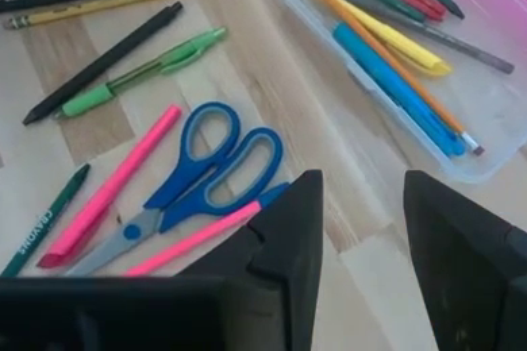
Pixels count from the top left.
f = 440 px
Sliding the yellow pencil at (19,22) over to the pink pencil at (76,235) would move it in the image in this vertical direction: down.
If the yellow pencil at (19,22) were picked up and set down at the scissors, it would have traveled across the image to the right.
The vertical direction in the picture that takes the yellow pencil at (19,22) to the scissors is down.
In the image, the sideways direction toward the pink pencil at (76,235) for the gripper is left.
